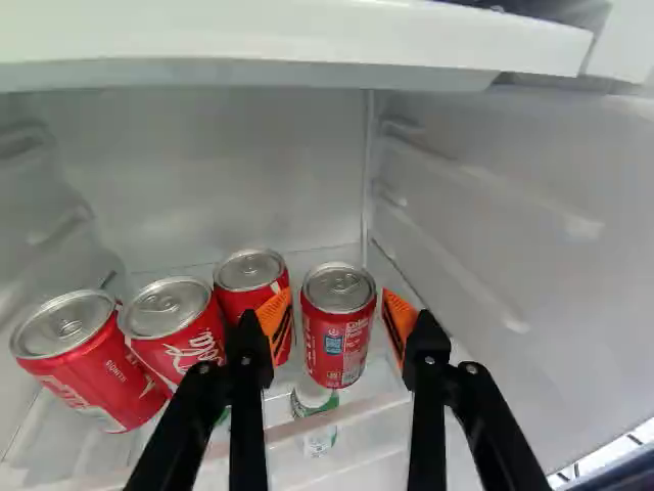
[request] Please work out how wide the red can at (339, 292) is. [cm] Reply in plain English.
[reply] Side to side, the width of the red can at (339, 292) is about 5.0cm.
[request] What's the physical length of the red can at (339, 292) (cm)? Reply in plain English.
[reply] Judging from the image, the red can at (339, 292) is about 10.9cm long.
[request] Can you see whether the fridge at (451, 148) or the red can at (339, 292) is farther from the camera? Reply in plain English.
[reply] When the fridge at (451, 148) and the red can at (339, 292) are compared by camera distance, the farther is the fridge.
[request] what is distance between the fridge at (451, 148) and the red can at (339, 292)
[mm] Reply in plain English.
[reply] The fridge at (451, 148) and the red can at (339, 292) sit about 168mm from each other.
